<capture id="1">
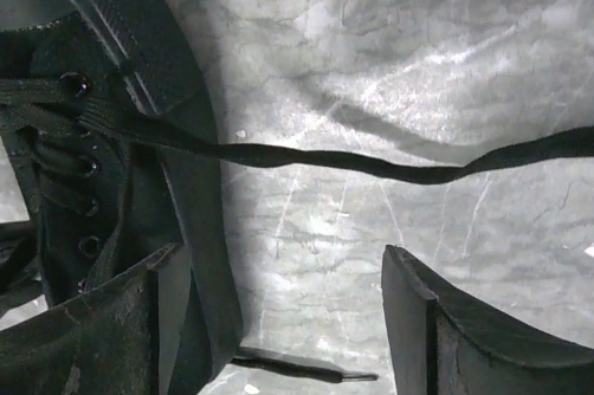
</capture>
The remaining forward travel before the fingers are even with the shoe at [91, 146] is 4.8cm.
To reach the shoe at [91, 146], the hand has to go left.
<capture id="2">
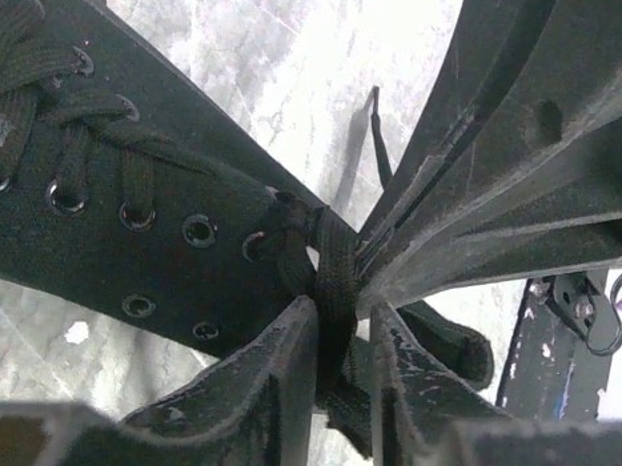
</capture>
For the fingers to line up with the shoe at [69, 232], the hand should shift 6.7cm to the left.
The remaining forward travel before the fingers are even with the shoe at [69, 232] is 0.9cm.
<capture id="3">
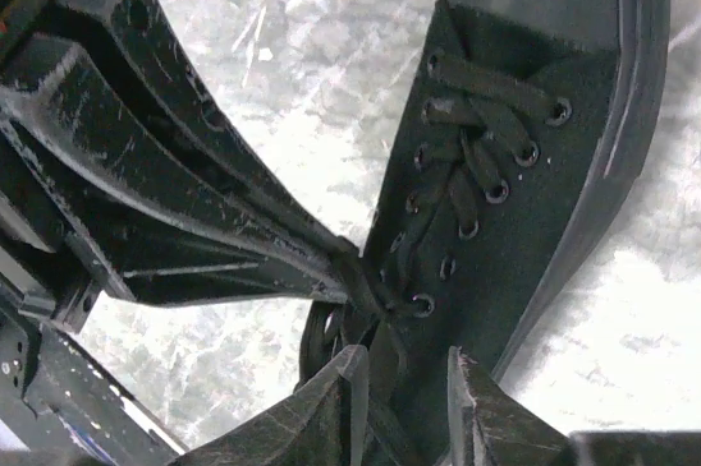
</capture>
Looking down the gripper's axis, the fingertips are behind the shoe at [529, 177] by 7.1cm.
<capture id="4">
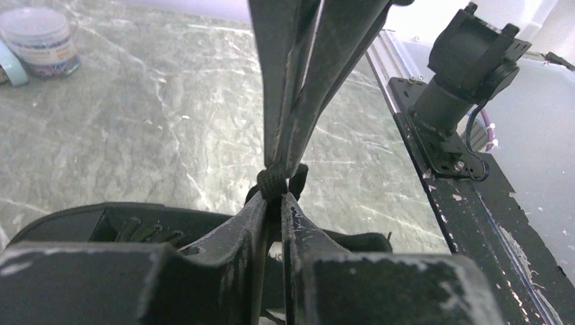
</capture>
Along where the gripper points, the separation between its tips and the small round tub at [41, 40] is 21.4cm.
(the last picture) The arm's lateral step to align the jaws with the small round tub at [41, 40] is 25.8cm to the left.
